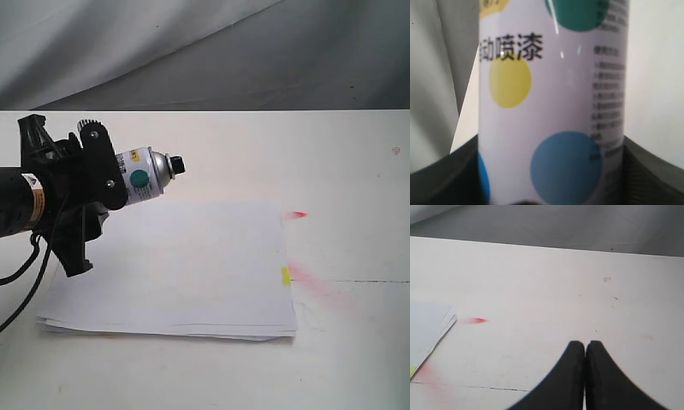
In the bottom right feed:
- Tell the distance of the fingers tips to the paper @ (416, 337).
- 34.7 cm
